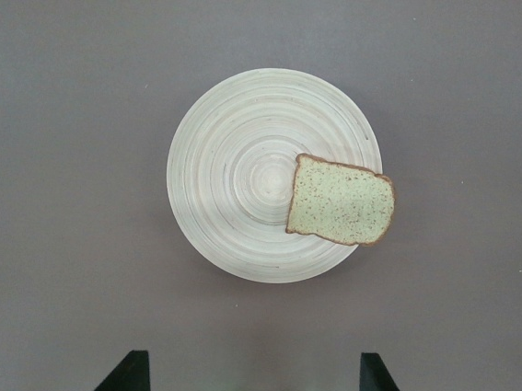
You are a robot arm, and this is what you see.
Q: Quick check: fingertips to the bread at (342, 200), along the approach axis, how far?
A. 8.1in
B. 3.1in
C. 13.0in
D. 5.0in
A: C. 13.0in
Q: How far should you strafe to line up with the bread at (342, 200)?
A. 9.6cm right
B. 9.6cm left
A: A. 9.6cm right
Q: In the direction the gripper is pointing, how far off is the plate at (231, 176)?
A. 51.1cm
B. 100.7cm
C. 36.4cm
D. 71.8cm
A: C. 36.4cm
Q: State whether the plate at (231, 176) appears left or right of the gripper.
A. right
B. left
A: B. left
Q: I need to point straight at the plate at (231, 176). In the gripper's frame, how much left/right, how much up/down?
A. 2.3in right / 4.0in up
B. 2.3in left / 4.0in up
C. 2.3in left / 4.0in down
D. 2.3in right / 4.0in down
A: B. 2.3in left / 4.0in up
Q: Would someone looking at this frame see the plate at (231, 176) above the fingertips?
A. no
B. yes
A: B. yes
